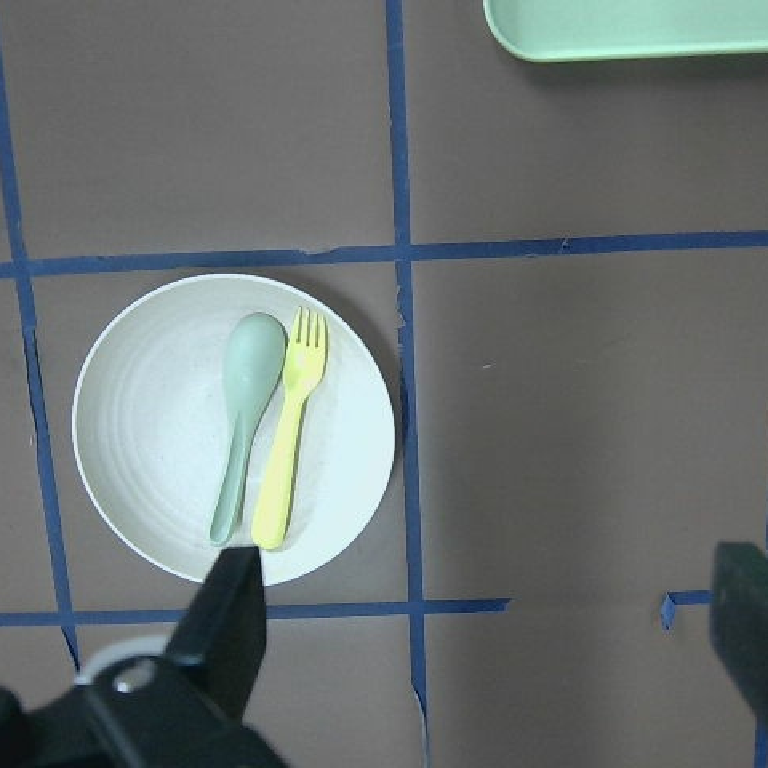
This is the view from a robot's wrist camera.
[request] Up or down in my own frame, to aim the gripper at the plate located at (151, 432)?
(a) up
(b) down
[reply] (b)
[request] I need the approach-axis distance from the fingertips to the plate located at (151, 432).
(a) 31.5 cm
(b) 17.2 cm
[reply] (a)
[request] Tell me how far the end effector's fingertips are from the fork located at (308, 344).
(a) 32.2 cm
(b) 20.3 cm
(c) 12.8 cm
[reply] (a)
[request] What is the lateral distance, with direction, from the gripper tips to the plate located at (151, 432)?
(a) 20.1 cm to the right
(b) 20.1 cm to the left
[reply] (b)
